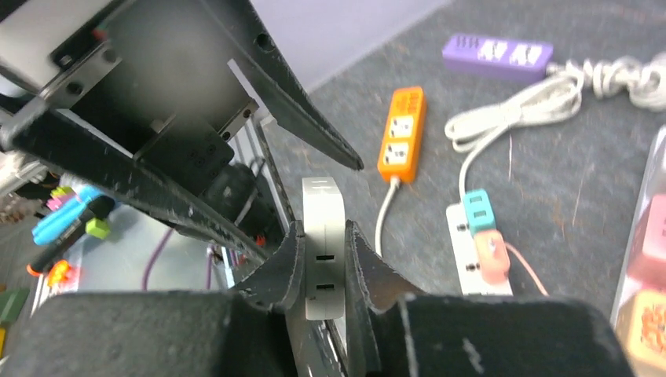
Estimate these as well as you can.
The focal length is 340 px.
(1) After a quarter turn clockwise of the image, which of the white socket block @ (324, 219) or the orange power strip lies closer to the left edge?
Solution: the white socket block
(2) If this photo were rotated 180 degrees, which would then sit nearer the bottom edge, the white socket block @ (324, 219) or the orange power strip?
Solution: the orange power strip
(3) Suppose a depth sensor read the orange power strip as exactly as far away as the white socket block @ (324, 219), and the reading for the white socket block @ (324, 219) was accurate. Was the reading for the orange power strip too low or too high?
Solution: too low
